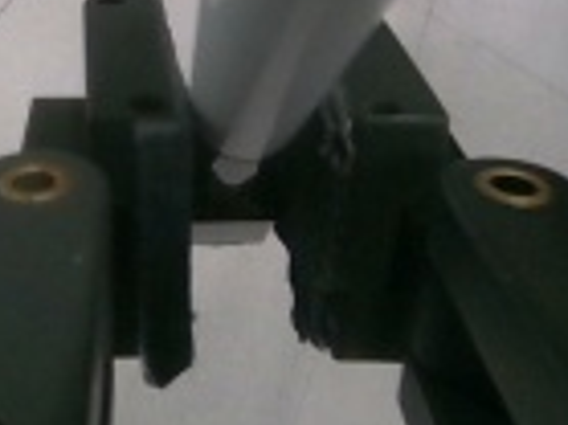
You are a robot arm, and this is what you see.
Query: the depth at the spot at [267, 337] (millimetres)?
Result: The depth is 181 millimetres.
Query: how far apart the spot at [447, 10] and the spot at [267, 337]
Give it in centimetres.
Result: approx 11.6 centimetres
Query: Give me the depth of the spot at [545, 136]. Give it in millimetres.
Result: Depth: 242 millimetres.
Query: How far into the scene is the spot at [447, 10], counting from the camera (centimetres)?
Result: The camera is 24.8 centimetres from the spot at [447, 10].
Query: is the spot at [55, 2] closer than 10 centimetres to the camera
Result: No.
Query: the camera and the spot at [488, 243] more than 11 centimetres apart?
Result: No.
